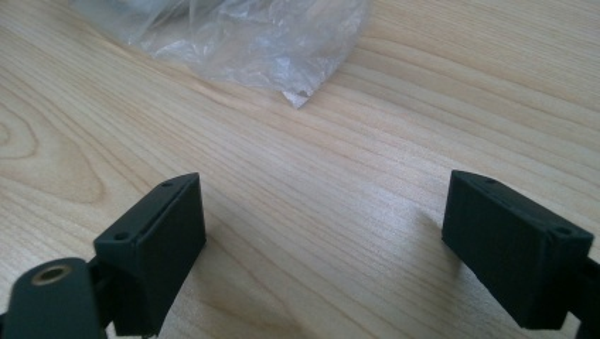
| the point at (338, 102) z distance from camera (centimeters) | 13 |
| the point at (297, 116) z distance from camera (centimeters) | 13 |
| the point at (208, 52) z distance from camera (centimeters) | 14 |
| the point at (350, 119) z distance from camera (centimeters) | 13 |
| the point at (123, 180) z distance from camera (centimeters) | 11 |
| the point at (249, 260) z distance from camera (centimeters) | 10 |
